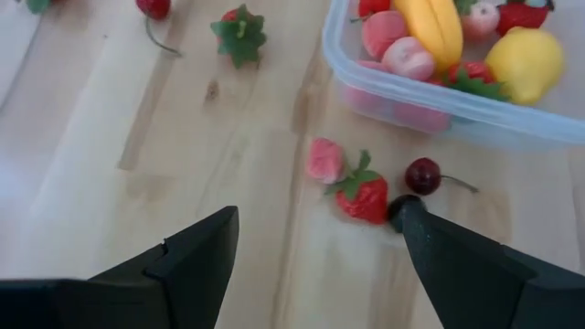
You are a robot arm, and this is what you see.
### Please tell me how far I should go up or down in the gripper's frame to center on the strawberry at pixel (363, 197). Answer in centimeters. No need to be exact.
2 cm down

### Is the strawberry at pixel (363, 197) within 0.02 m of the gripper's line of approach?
no

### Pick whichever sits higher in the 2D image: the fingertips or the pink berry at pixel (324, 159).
the pink berry at pixel (324, 159)

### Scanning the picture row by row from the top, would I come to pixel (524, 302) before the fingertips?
no

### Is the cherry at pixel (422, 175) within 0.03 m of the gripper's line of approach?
no

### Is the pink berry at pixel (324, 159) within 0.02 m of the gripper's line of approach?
yes

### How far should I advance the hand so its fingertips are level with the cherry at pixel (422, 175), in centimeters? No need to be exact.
7 cm

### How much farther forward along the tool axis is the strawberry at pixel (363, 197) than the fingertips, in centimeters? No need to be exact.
6 cm

